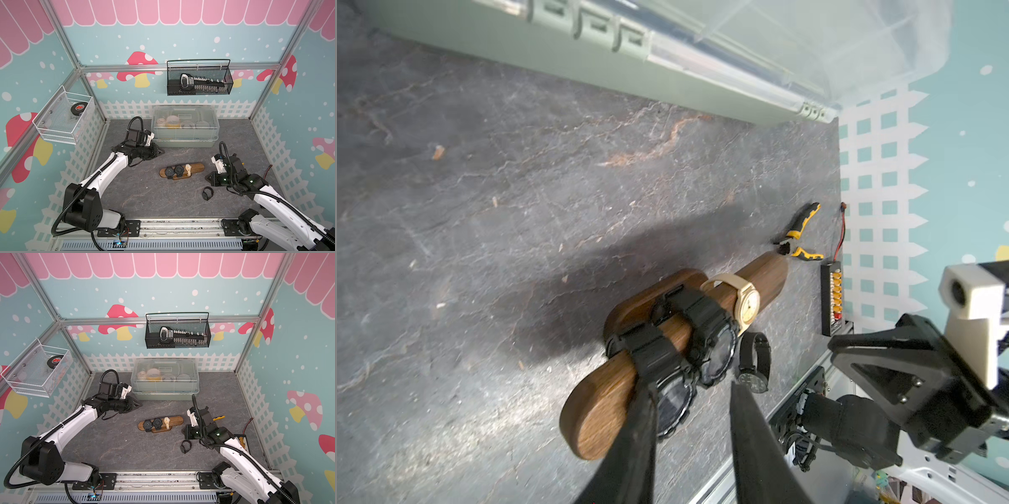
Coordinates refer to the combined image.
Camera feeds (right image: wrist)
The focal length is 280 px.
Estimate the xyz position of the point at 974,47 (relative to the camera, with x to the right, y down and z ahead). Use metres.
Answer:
(0.558, -0.355, 0.474)

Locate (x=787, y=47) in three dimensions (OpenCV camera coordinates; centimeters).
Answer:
(8.0, -13.4, 18.8)

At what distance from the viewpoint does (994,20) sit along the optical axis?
17.72 inches

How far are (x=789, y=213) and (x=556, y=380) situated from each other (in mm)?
419

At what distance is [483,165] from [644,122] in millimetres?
146

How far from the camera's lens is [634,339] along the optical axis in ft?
0.631

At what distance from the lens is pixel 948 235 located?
541 millimetres

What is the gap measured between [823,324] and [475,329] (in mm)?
595

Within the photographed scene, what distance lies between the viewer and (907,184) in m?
0.579

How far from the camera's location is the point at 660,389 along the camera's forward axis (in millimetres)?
174

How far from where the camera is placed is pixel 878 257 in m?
0.642

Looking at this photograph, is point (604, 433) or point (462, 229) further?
point (462, 229)

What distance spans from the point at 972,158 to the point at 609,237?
0.693 metres

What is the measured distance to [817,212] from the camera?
55.8cm

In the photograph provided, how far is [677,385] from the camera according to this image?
0.182m

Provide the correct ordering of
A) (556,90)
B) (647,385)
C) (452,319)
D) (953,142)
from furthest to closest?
(953,142), (556,90), (452,319), (647,385)

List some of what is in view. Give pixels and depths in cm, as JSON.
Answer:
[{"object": "charger board", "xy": [836, 295], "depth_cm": 57.9}, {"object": "loose black watch", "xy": [755, 362], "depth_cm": 38.8}]

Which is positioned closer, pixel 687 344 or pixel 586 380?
pixel 586 380
